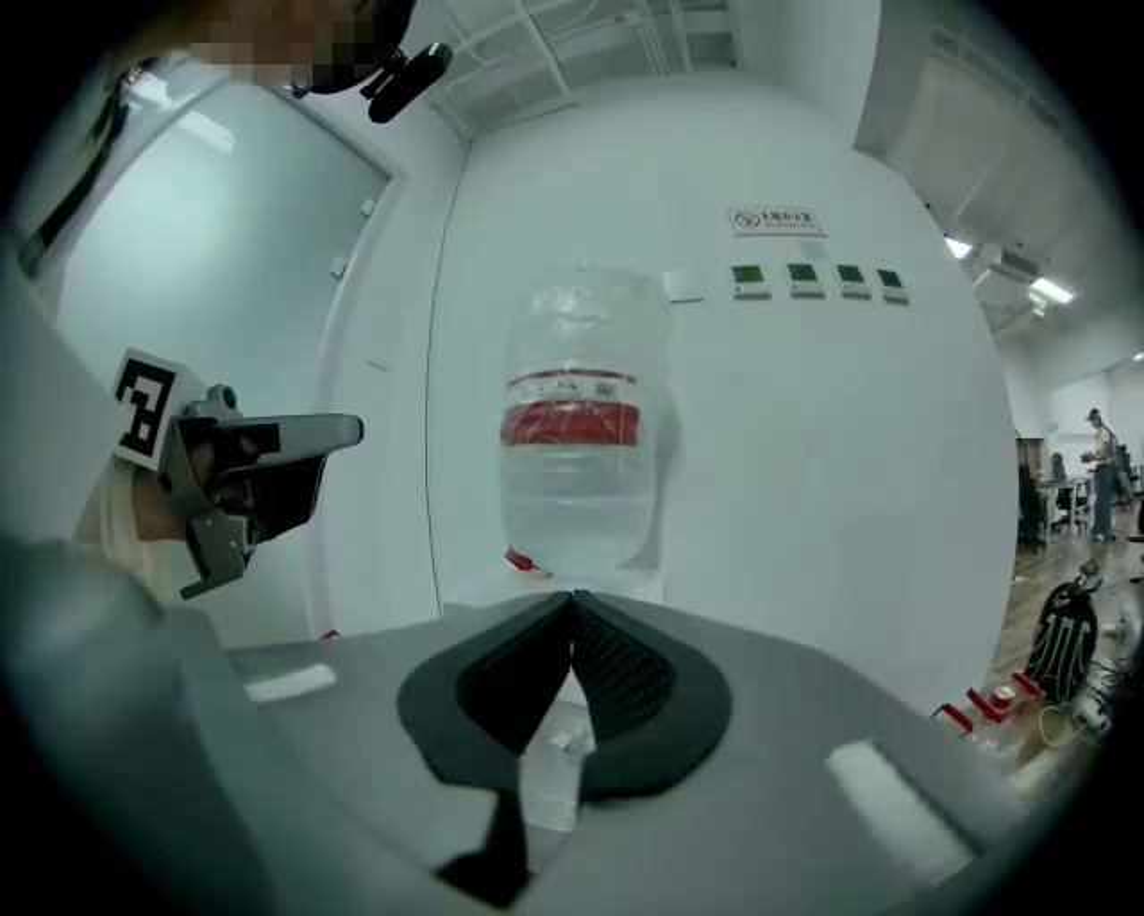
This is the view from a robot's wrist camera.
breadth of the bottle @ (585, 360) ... 22 centimeters
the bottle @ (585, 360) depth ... 35 centimeters
